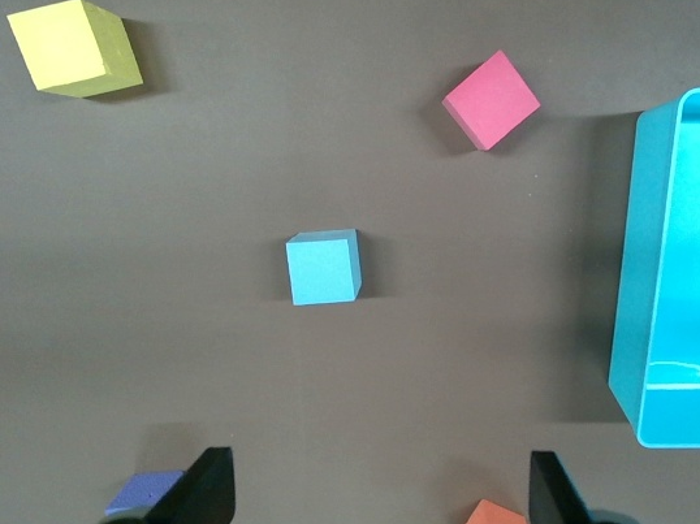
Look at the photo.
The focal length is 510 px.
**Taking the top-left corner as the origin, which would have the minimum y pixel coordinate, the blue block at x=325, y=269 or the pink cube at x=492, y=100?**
the pink cube

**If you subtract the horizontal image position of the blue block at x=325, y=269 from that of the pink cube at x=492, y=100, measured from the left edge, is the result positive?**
yes

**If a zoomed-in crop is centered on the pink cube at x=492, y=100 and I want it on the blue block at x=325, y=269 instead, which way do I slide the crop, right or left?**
left

